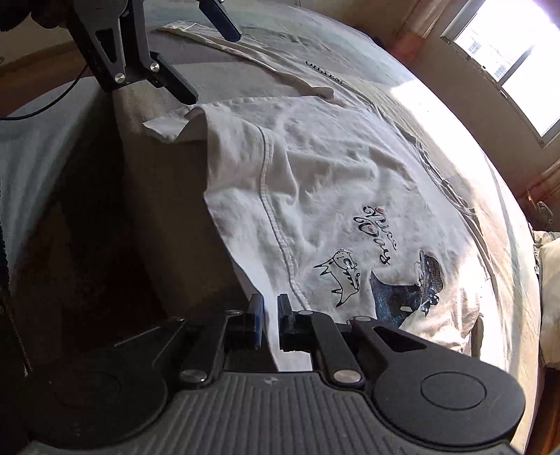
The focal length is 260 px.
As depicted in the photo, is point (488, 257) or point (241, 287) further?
point (488, 257)

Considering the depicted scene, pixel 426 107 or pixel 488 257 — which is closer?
pixel 488 257

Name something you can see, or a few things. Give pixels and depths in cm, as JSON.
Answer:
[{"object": "shirt", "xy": [333, 168], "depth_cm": 30.9}]

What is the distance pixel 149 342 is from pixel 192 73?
0.388 m

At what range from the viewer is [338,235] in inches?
10.31

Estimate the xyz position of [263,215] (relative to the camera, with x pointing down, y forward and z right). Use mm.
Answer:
(-22, 234, -7)

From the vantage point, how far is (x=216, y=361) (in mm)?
64

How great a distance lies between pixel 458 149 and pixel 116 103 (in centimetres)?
94.1

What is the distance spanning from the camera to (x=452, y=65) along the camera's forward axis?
158.3cm

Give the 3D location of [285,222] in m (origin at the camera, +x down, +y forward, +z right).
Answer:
(-0.017, 0.240, 0.013)

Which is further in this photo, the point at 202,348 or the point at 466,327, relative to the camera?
the point at 466,327

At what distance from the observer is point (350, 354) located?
67 millimetres

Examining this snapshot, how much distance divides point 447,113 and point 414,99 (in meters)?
0.478

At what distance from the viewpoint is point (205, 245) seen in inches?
8.30

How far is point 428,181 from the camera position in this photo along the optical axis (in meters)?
0.419

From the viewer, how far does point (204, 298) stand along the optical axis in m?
0.192

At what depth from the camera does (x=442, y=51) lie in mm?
1581

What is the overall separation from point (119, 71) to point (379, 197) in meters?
0.316
